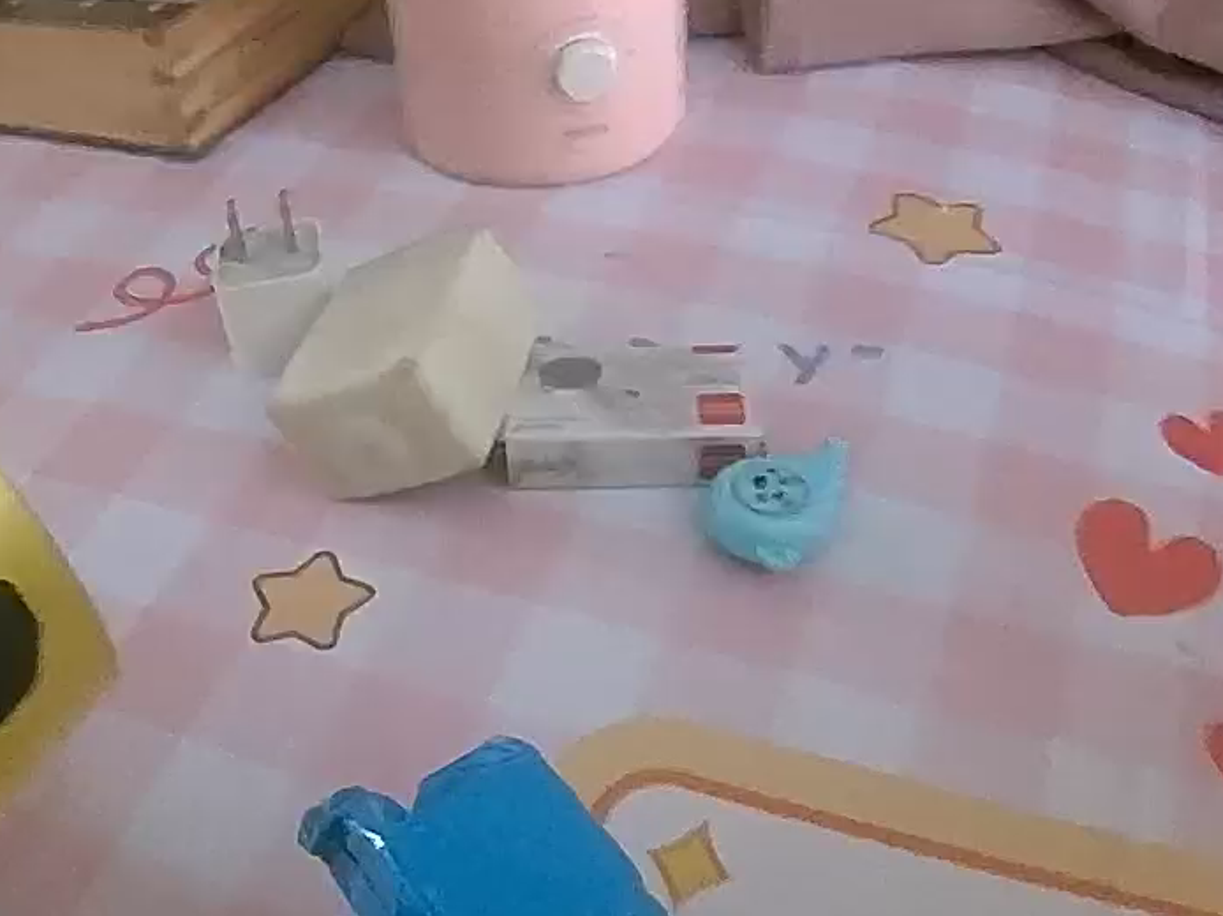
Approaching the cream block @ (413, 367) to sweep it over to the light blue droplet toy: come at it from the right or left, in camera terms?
left

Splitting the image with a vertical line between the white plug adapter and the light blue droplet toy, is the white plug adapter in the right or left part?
left

